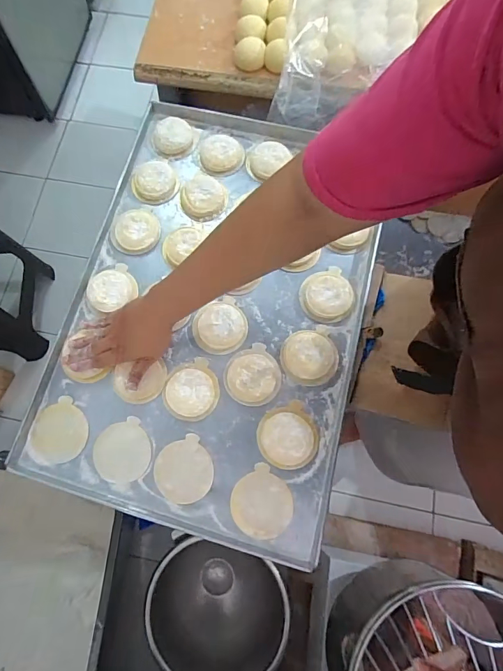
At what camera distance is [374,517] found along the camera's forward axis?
1.219 metres

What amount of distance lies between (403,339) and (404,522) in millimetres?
879

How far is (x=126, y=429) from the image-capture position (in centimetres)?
51.1

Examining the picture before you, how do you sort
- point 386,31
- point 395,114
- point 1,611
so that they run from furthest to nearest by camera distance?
1. point 1,611
2. point 386,31
3. point 395,114

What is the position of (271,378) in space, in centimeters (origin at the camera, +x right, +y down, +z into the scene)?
(2.2, 5.8, 53.2)

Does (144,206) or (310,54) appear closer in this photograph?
(144,206)

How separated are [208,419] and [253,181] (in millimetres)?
389

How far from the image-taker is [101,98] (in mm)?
1586

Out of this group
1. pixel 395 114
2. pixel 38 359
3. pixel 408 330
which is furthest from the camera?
pixel 38 359

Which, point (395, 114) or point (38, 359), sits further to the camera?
point (38, 359)

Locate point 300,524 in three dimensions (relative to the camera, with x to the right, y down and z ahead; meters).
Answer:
(0.056, 0.232, 0.490)

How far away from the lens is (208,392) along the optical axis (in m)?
0.522

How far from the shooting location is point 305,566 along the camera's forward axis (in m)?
0.467

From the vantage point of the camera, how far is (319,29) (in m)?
0.679

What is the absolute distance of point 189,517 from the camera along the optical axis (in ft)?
1.583

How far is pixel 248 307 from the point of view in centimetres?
57.3

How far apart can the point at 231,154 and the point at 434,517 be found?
1158 millimetres

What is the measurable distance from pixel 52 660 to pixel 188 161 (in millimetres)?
1329

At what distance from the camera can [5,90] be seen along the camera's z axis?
4.645 ft

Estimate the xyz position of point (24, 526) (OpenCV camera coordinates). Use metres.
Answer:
(-0.645, 0.540, 1.025)

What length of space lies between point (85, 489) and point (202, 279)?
309 millimetres

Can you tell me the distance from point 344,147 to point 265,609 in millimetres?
1166

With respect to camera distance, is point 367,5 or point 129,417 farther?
point 367,5
